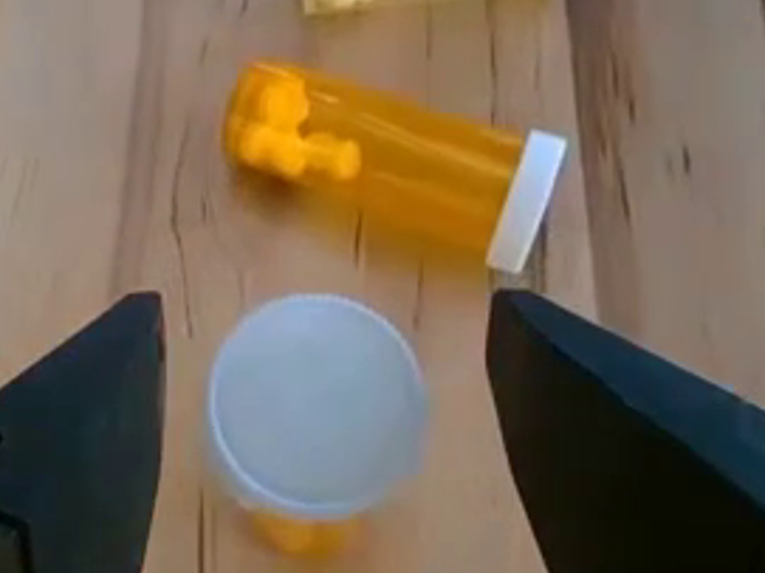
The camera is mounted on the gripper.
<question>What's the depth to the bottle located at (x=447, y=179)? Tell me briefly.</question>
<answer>About 171mm.</answer>
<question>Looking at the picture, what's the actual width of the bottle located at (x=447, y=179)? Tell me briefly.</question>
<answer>roughly 23mm</answer>
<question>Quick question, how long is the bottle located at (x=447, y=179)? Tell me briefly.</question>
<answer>close to 63mm</answer>
